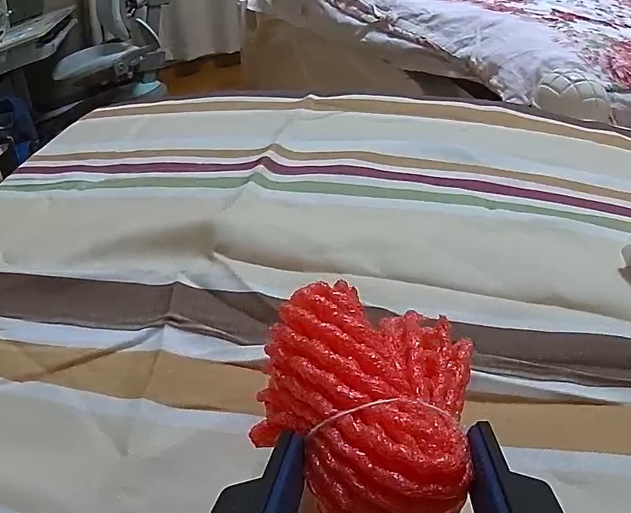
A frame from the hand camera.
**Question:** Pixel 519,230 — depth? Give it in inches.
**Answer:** 9.5

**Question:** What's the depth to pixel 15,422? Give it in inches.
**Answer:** 6.5

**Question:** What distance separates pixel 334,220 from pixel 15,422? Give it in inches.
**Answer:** 7.3

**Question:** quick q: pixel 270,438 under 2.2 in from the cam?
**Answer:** no

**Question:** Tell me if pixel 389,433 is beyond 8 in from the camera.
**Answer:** no

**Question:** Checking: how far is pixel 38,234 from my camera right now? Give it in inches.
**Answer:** 10.7

